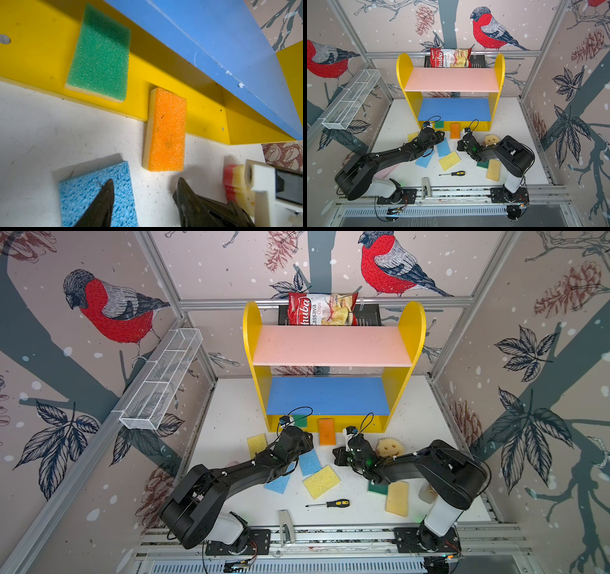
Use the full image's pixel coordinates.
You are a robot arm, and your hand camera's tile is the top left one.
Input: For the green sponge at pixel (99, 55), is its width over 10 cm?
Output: Nope.
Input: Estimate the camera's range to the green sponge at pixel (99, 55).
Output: The camera sees the green sponge at pixel (99, 55) at a depth of 16 cm.
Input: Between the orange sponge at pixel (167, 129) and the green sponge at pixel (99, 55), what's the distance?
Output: The green sponge at pixel (99, 55) lies at a distance from the orange sponge at pixel (167, 129) of about 14 cm.
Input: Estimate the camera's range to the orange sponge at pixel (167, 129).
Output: From the lens, the orange sponge at pixel (167, 129) is about 20 cm away.
